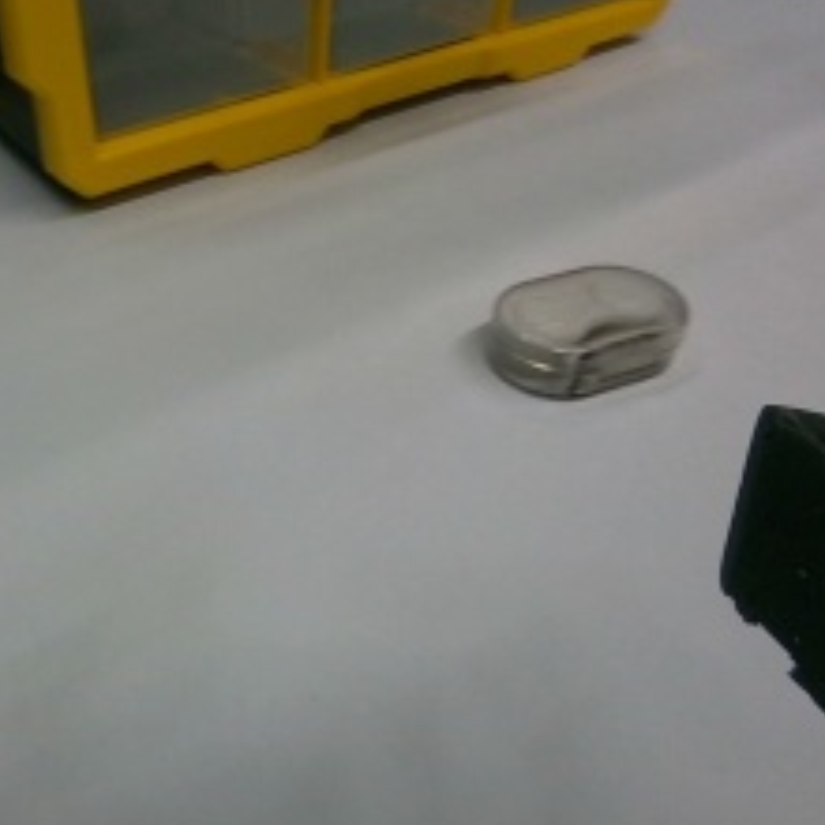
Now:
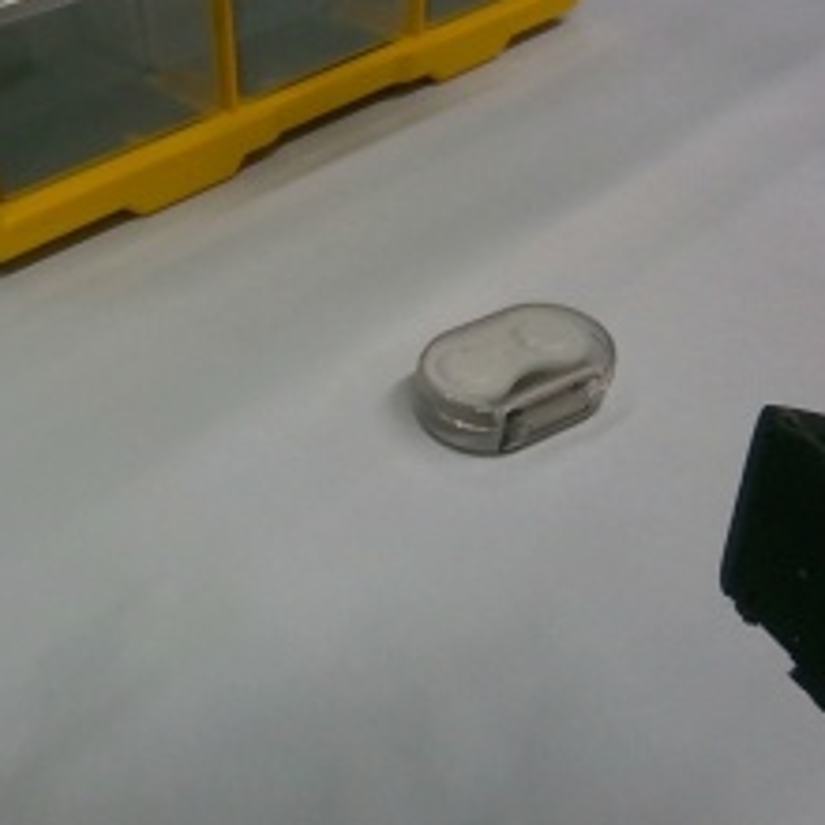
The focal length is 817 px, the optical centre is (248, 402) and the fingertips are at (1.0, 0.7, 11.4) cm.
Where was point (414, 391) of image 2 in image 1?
[487, 337]
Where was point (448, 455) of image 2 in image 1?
[517, 397]
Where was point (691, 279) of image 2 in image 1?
[762, 265]
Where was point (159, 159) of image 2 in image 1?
[247, 118]
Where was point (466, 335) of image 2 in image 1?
[543, 287]
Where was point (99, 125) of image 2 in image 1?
[191, 84]
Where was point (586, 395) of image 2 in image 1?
[658, 351]
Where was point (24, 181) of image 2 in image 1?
[121, 123]
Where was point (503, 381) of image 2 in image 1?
[577, 328]
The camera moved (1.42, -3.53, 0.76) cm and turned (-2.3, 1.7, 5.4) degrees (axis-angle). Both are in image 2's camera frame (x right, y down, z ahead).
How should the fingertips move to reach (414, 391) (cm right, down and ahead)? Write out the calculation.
In image 1: (487, 337)
Lens distortion: small
Corrected for the turn = (487, 337) rotated by (2.3, -1.7, -5.4) degrees = (453, 284)
Disparity in y = 284 - 391 = -107 px
Pixels from centre = 284 - 402 = -118 px
Depth = (focal length * move down - pixels from centre * move ahead) / disparity = (817 * (-3.53) - (-118) * 0.76) / (-107) = (-2884.01 - (-89.68)) / (-107) = -2794.33 / (-107) = 26.1 cm
Right of the camera = (x - centre x) * depth / focal length = (414 - 248) * 26.1 / 817 = 5.3 cm
Down from the camera = (y - centre y) * depth / focal length = (391 - 402) * 26.1 / 817 = -0.4 cm
From the fingertips = (right, down, depth) - fingertips = (5.3, -0.4, 26.1) - (1.0, 0.7, 11.4) = (4.3, -1.1, 14.7) cm
Would closing now pinch that exact spot? no
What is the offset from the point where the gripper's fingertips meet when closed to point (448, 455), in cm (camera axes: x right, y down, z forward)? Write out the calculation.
In image 1: (517, 397)
Lens distortion: small
Corrected for the turn = (517, 397) rotated by (2.3, -1.7, -5.4) degrees = (488, 340)
Disparity in y = 340 - 455 = -115 px
Pixels from centre = 340 - 402 = -62 px
Depth = (focal length * move down - pixels from centre * move ahead) / disparity = (817 * (-3.53) - (-62) * 0.76) / (-115) = (-2884.01 - (-47.12)) / (-115) = -2836.89 / (-115) = 24.7 cm
Right of the camera = (x - centre x) * depth / focal length = (448 - 248) * 24.7 / 817 = 6.0 cm
Down from the camera = (y - centre y) * depth / focal length = (455 - 402) * 24.7 / 817 = 1.6 cm
From the fingertips = (right, down, depth) - fingertips = (6.0, 1.6, 24.7) - (1.0, 0.7, 11.4) = (5.0, 0.9, 13.3) cm
Would closing now pinch that exact spot? no
